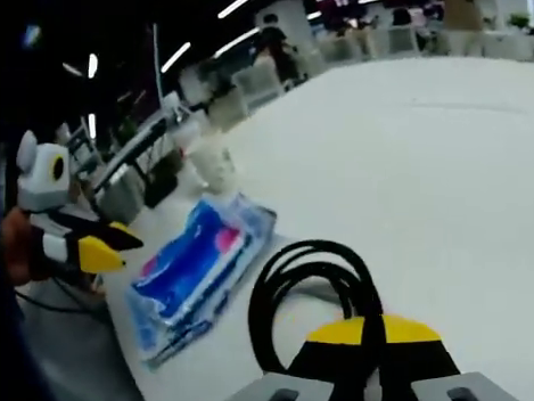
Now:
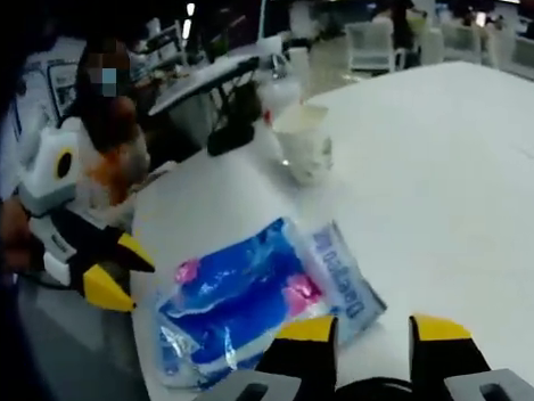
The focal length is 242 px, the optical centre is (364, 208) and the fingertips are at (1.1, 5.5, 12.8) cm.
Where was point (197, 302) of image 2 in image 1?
[157, 270]
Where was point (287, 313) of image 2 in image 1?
[219, 254]
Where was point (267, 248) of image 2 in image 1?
[195, 214]
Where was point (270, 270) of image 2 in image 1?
[201, 226]
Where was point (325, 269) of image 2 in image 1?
[237, 215]
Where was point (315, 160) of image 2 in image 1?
[220, 165]
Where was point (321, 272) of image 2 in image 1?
[234, 218]
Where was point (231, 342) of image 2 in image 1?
[185, 292]
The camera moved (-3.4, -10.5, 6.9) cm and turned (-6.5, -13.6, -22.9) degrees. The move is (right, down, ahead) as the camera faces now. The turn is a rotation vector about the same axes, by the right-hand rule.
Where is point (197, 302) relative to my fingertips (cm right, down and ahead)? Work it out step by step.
In image 1: (157, 270)
Lens distortion: too large to triangulate
Estimated depth ≈ 13.8 cm
Right of the camera ≈ -12.5 cm
Down from the camera ≈ 7.0 cm
Offset = (right, down, depth) - fingertips = (-12.5, 7.0, 13.8) - (1.1, 5.5, 12.8) = (-13.6, 1.5, 1.0) cm
Between the fingers? no
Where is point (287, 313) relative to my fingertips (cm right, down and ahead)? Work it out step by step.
In image 1: (219, 254)
Lens distortion: too large to triangulate
Estimated depth ≈ 16.0 cm
Right of the camera ≈ -5.7 cm
Down from the camera ≈ 7.7 cm
Offset = (right, down, depth) - fingertips = (-5.7, 7.7, 16.0) - (1.1, 5.5, 12.8) = (-6.8, 2.2, 3.2) cm
Between the fingers? no
